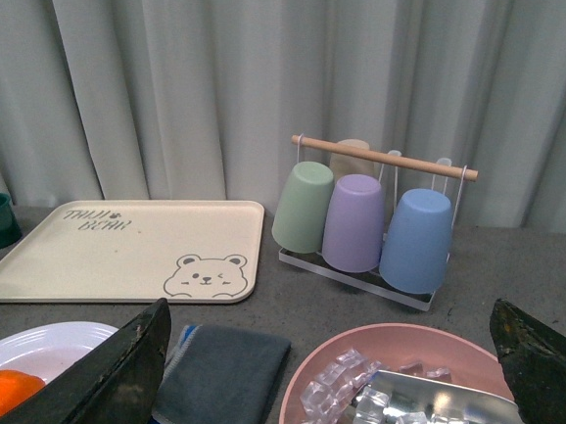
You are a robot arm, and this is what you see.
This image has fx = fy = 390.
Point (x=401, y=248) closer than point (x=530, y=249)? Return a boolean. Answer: true
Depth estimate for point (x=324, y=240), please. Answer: 49.7cm
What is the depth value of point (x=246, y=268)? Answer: 57.0cm
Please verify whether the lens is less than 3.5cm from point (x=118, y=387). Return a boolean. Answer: false
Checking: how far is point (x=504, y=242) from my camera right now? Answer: 64.0cm
